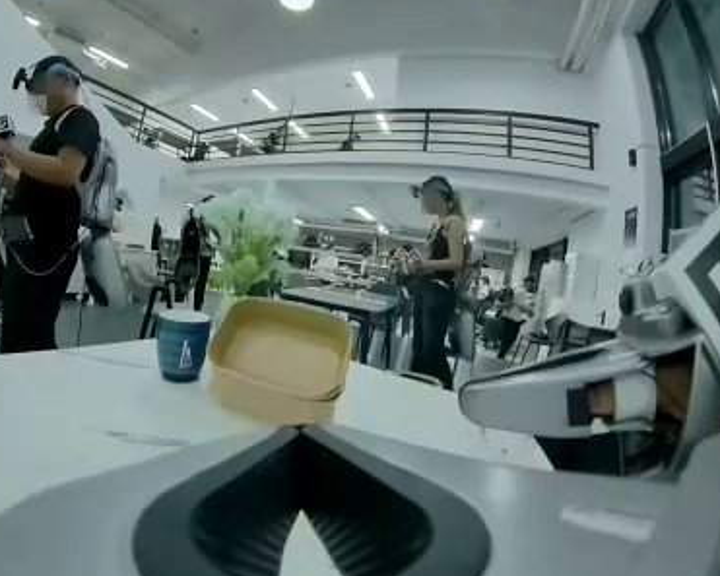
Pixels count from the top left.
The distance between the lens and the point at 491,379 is 17.6 cm.
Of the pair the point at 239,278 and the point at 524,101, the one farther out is the point at 524,101.
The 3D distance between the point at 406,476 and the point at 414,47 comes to 554.8 cm.
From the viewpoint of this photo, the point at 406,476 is 7.2 cm away.
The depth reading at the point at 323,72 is 437.6 cm.
